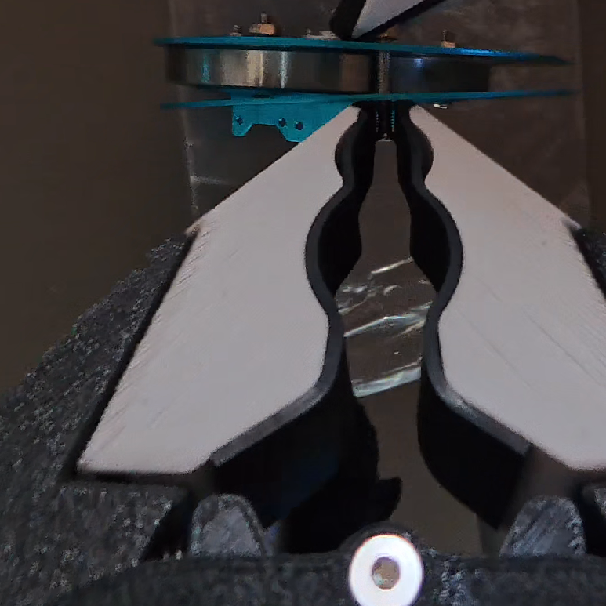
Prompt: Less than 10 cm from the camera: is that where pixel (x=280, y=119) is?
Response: No.

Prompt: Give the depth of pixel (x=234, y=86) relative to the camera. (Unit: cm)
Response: Around 14.2 cm.

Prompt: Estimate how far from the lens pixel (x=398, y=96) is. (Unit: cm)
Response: Around 13.0 cm.

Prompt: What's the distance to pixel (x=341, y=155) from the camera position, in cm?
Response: Around 10.9 cm.

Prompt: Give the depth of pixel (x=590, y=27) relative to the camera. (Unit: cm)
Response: Around 25.3 cm.

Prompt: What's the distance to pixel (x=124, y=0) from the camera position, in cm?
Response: Around 21.4 cm.

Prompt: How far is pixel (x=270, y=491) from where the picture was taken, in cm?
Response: Around 7.7 cm.

